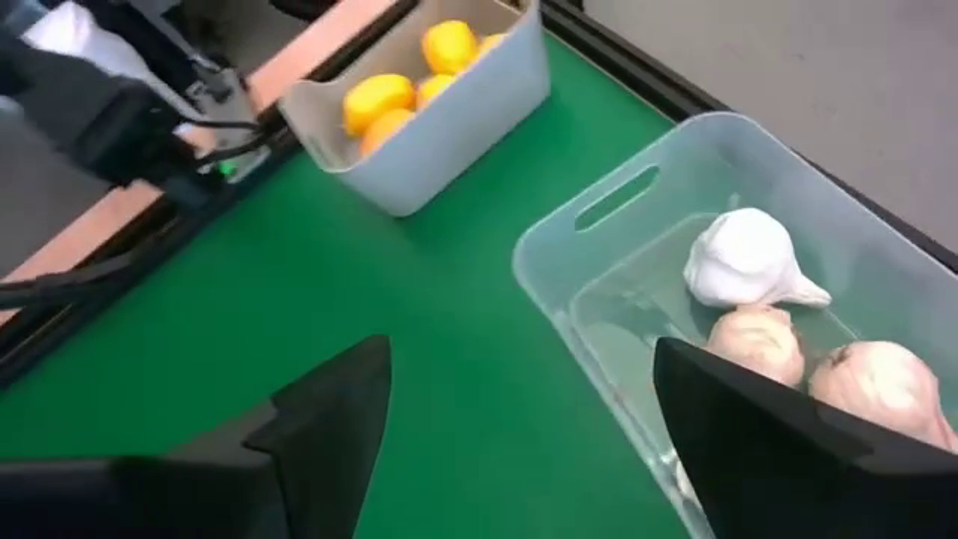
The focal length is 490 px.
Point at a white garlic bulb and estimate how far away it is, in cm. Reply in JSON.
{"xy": [743, 271], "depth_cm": 23.1}
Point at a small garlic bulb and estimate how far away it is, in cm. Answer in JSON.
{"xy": [753, 339], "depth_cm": 22.9}
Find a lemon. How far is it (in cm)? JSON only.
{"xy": [383, 95], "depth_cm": 39.2}
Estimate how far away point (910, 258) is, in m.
0.189
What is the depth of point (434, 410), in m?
0.322
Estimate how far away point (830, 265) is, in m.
0.243
